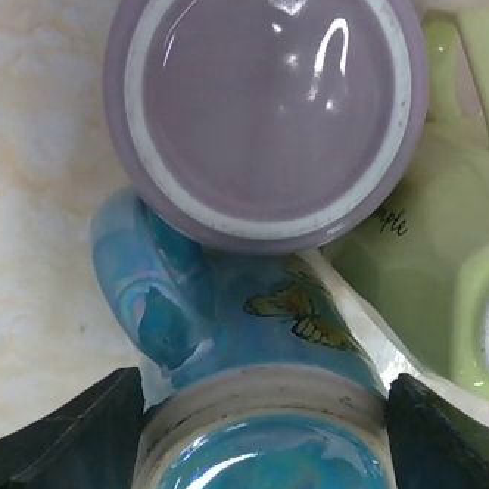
Please report the distance between the lens and the mauve mug at pixel (265, 81).
=> 5.4 inches.
